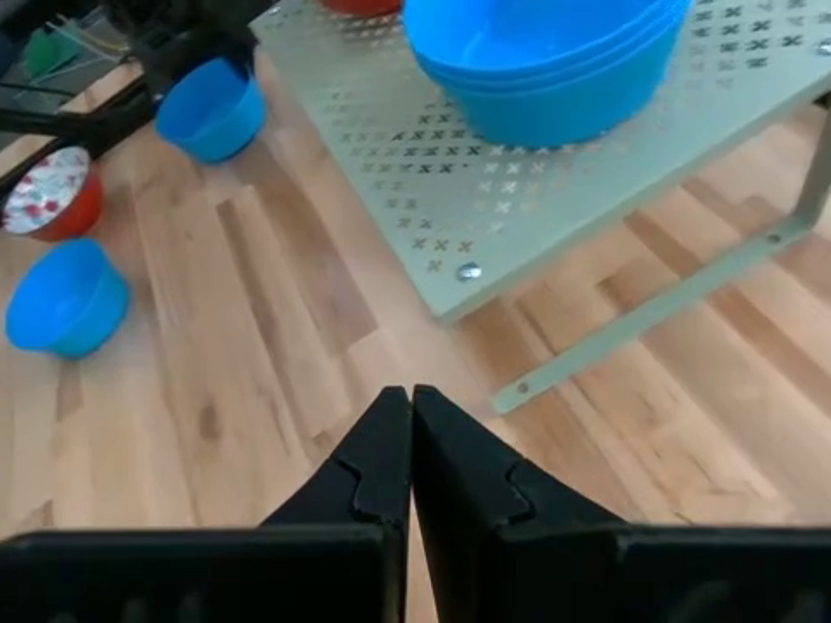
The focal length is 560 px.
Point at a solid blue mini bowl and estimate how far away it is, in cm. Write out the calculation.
Pixel: (554, 115)
Opposite edges: (469, 125), (665, 70)
Size in pixels = √((665 - 469)² + (125 - 70)²) = 204 px
Actual size ≈ 8.3 cm
Depth = focal length × actual size / size in pixels = 560 × 8.3 / 204 = 22.8 cm
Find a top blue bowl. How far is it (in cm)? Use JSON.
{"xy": [478, 37], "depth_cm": 28.2}
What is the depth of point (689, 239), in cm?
35.3
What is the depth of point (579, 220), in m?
0.234
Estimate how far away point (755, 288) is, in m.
0.324
